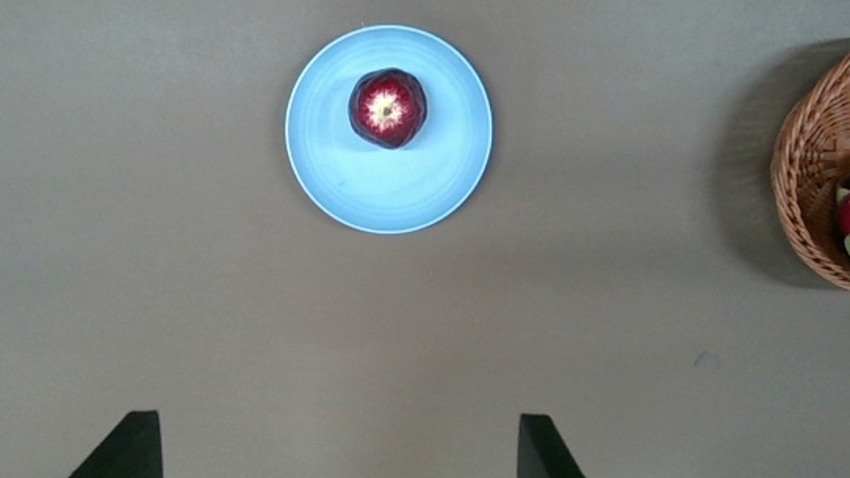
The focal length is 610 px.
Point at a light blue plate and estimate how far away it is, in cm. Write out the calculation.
Position in the image: (381, 190)
Opposite edges: (285, 129), (492, 129)
Apparent size = 492 - 285 = 207 px
True size ≈ 20.1 cm
Distance = focal length × true size / apparent size = 610 × 20.1 / 207 = 59.2 cm
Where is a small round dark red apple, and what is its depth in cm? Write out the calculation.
Position in the image: (388, 107)
Opposite edges: (370, 142), (405, 73)
Apparent size = √((405 - 370)² + (142 - 73)²) = 77 px
True size ≈ 6.7 cm
Distance = focal length × true size / apparent size = 610 × 6.7 / 77 = 53.1 cm
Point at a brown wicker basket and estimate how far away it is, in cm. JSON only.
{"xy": [827, 135], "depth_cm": 57.8}
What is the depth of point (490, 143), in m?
0.591
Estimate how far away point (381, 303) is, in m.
0.652
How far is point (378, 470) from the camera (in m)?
0.697
